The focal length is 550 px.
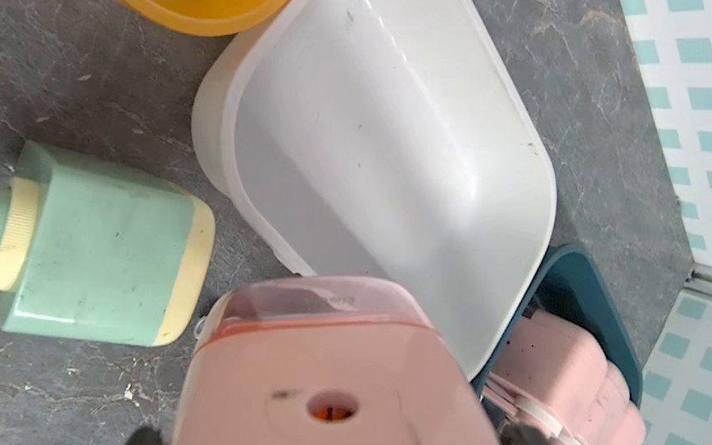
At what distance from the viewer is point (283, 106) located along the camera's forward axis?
11.86 inches

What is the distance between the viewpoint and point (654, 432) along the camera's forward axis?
2.433ft

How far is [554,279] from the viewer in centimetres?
48.4

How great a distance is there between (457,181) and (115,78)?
9.81 inches

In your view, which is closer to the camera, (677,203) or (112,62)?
(112,62)

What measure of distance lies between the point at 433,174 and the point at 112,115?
0.221 m

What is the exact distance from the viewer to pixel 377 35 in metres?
0.331

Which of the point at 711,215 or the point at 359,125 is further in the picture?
the point at 711,215

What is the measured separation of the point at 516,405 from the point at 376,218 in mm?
177

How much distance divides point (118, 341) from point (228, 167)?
72 millimetres

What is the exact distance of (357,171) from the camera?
34.5cm

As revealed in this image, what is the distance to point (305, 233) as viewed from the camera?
1.085 ft

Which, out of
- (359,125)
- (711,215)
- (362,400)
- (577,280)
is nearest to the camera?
(362,400)

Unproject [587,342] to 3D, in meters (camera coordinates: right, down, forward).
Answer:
(0.167, 0.079, 0.424)

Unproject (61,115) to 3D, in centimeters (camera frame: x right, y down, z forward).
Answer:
(-13.1, -4.5, 23.3)

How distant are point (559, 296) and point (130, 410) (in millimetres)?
365

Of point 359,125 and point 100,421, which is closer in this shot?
point 100,421

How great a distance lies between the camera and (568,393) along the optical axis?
413mm

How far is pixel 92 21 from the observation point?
0.759 feet

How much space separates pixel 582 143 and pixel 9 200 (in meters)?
0.475

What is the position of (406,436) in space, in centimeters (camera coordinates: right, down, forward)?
(0.7, 2.8, 8.4)

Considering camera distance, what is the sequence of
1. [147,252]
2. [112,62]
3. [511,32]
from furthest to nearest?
[511,32] → [112,62] → [147,252]

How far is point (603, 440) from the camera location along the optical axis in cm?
46.1
